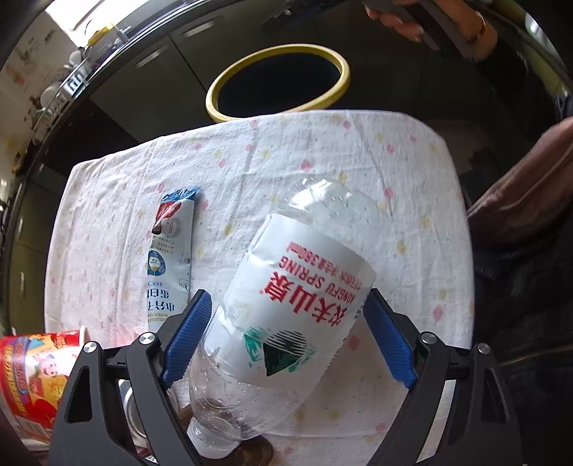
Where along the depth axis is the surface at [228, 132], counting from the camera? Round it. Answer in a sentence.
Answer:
The distance between the lens and the surface at [228, 132] is 8 inches.
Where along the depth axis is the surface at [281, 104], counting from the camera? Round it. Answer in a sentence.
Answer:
The distance between the lens and the surface at [281, 104] is 15 inches.
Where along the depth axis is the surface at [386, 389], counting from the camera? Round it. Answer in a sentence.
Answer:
The distance between the lens and the surface at [386, 389] is 4 inches.
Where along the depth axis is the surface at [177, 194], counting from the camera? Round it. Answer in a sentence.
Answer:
The distance between the lens and the surface at [177, 194] is 7 inches.
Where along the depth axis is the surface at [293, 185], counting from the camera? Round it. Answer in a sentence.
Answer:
The distance between the lens and the surface at [293, 185] is 6 inches.
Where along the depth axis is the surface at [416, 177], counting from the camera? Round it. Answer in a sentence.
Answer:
The distance between the lens and the surface at [416, 177] is 6 inches.
